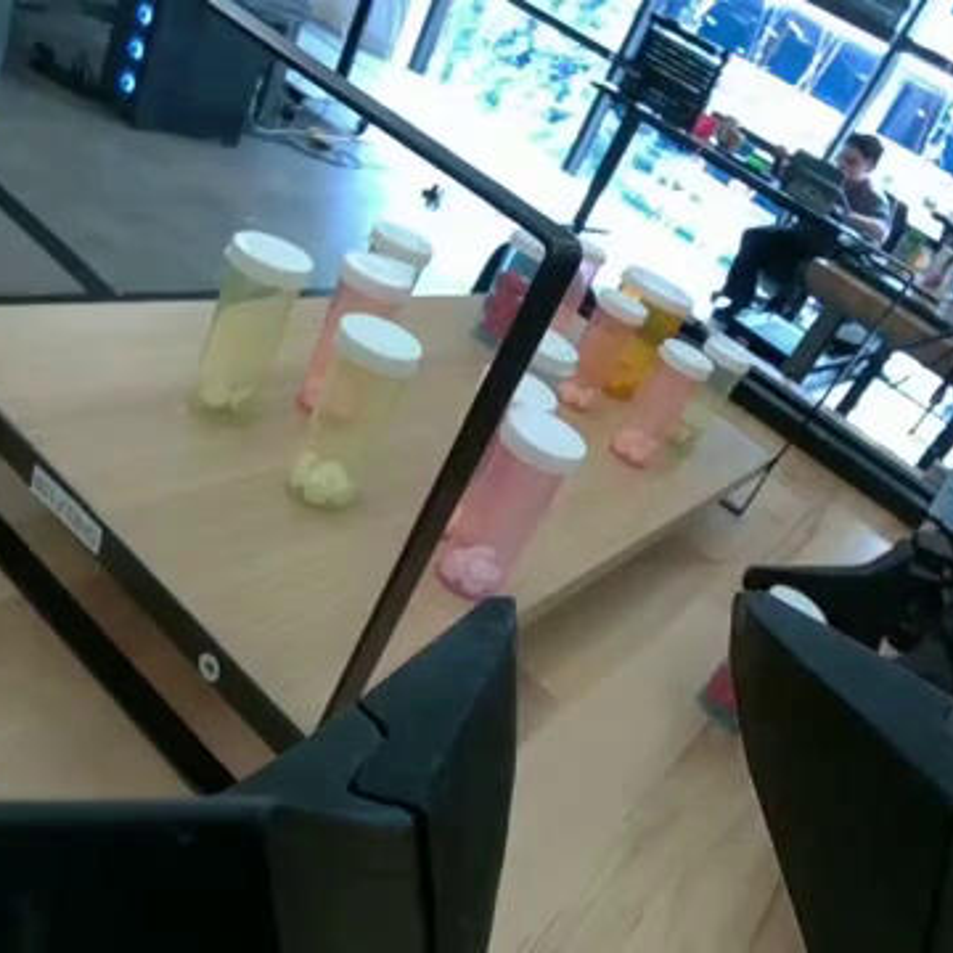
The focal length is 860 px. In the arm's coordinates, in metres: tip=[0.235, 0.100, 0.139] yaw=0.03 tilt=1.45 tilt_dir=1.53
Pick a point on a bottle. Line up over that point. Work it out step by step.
Bottle: at (268, 268)
Going straight down, the gripper lands: below the image
Gap right in the image ≈ -0.089 m
Gap up in the image ≈ 0.194 m
Image right, in the arm's axes = (cos(yaw), sin(yaw)) = (cos(0.03), sin(0.03)) = (1.000, 0.030)
Image up, in the arm's axes = (-sin(yaw), cos(yaw)) = (-0.030, 1.000)
Move = gap right × image right + gap up × image up = -0.089 × (1.000, 0.030) + 0.194 × (-0.030, 1.000) = (-0.095, 0.191) m
New position = tip + move = (0.235, 0.100) + (-0.095, 0.191) = (0.140, 0.291) m
Distance to move = √((-0.095)² + 0.191²) = 0.213 m
Lined up to begin with (within 0.02 m)? 0.213 ≥ 0.02, so no
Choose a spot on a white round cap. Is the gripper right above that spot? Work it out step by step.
White round cap: at (374, 273)
Going straight down, the gripper lands: below the image
Gap right in the image ≈ -0.059 m
Gap up in the image ≈ 0.220 m
Image right, in the arm's axes = (cos(yaw), sin(yaw)) = (cos(0.03), sin(0.03)) = (1.000, 0.030)
Image up, in the arm's axes = (-sin(yaw), cos(yaw)) = (-0.030, 1.000)
Move = gap right × image right + gap up × image up = -0.059 × (1.000, 0.030) + 0.220 × (-0.030, 1.000) = (-0.066, 0.218) m
New position = tip + move = (0.235, 0.100) + (-0.066, 0.218) = (0.169, 0.318) m
Distance to move = √((-0.066)² + 0.218²) = 0.228 m
Lined up (within 0.02 m)? 0.228 ≥ 0.02, so no
